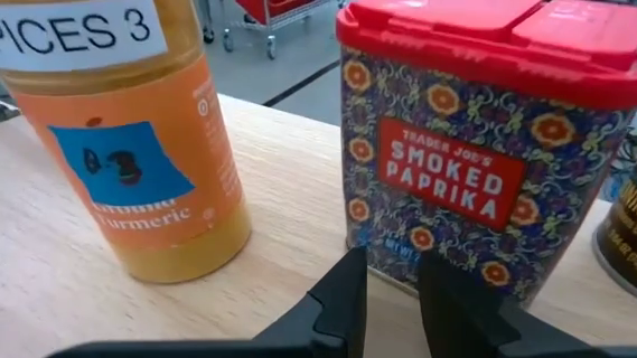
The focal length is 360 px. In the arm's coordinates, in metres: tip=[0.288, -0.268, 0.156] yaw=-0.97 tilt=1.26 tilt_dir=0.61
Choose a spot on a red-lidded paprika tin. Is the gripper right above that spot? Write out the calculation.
Red-lidded paprika tin: pixel (496, 87)
Going straight down, the gripper lands at: (394, 265)
Error right in the picture: about 0.016 m
Error up in the picture: about -0.011 m, after correcting for the viewing angle (in raw pixels, the point is above the landing spot)
Picture right, in the arm's axes = (cos(yaw), sin(yaw)) = (cos(-0.97), sin(-0.97)) = (0.565, -0.825)
Picture up, in the arm's axes = (-sin(yaw), cos(yaw)) = (0.825, 0.565)
Move = error right * picture right + error up * picture up = 0.016 * (0.565, -0.825) + (-0.011) * (0.825, 0.565) = (0.000, -0.019) m
New position = tip + move = (0.288, -0.268) + (0.000, -0.019) = (0.288, -0.287) m
Distance to move = sqrt(0.000^2 + (-0.019)^2) = 0.019 m
Lined up (within 0.02 m)? 0.019 < 0.02, so yes
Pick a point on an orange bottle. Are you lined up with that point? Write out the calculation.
Orange bottle: pixel (105, 74)
Going straight down, the gripper lands at: (394, 265)
Error right in the picture: about -0.063 m
Error up in the picture: about 0.003 m
Picture right, in the arm's axes = (cos(yaw), sin(yaw)) = (cos(-0.97), sin(-0.97)) = (0.565, -0.825)
Picture up, in the arm's axes = (-sin(yaw), cos(yaw)) = (0.825, 0.565)
Move = error right * picture right + error up * picture up = -0.063 * (0.565, -0.825) + 0.003 * (0.825, 0.565) = (-0.033, 0.054) m
New position = tip + move = (0.288, -0.268) + (-0.033, 0.054) = (0.255, -0.214) m
Distance to move = sqrt((-0.033)^2 + 0.054^2) = 0.063 m
Lined up (within 0.02 m)? 0.063 >= 0.02, so no
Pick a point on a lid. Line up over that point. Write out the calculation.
Lid: pixel (571, 50)
Going straight down, the gripper lands at: (394, 265)
Error right in the picture: about 0.026 m
Error up in the picture: about -0.014 m, after correcting for the viewing angle (in raw pixels, the point is above the landing spot)
Picture right, in the arm's axes = (cos(yaw), sin(yaw)) = (cos(-0.97), sin(-0.97)) = (0.565, -0.825)
Picture up, in the arm's axes = (-sin(yaw), cos(yaw)) = (0.825, 0.565)
Move = error right * picture right + error up * picture up = 0.026 * (0.565, -0.825) + (-0.014) * (0.825, 0.565) = (0.003, -0.029) m
New position = tip + move = (0.288, -0.268) + (0.003, -0.029) = (0.291, -0.297) m
Distance to move = sqrt(0.003^2 + (-0.029)^2) = 0.029 m
Lined up to begin with (within 0.02 m)? 0.029 >= 0.02, so no
